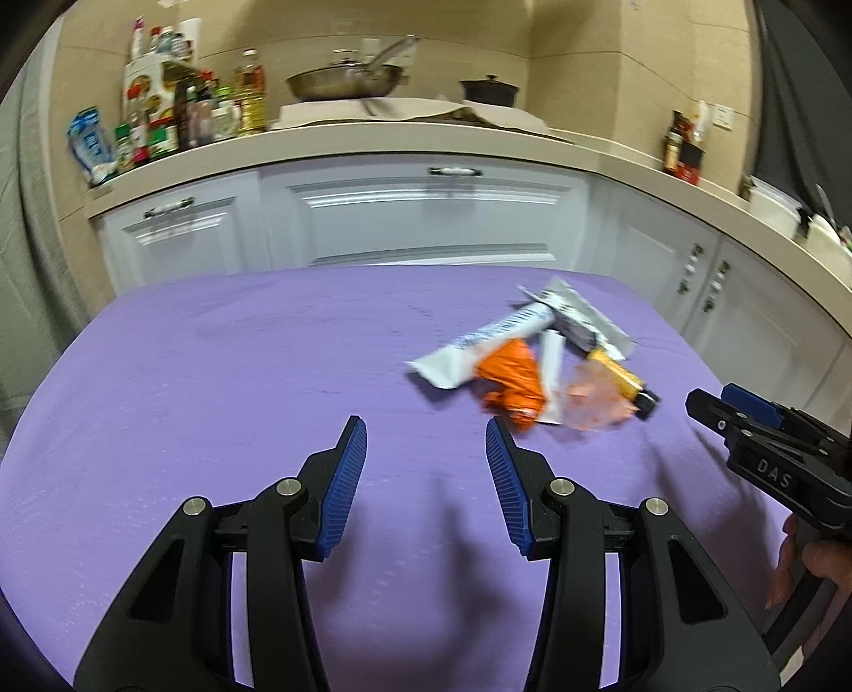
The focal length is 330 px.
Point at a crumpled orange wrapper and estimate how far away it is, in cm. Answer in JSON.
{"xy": [511, 378], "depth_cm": 20.6}
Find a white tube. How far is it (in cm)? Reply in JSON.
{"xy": [480, 341], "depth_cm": 24.2}
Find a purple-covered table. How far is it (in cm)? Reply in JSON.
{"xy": [213, 373], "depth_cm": 23.3}
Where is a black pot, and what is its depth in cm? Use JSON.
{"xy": [490, 91], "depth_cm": 74.2}
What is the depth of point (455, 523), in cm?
15.9
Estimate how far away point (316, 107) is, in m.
0.59
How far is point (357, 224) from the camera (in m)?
0.65
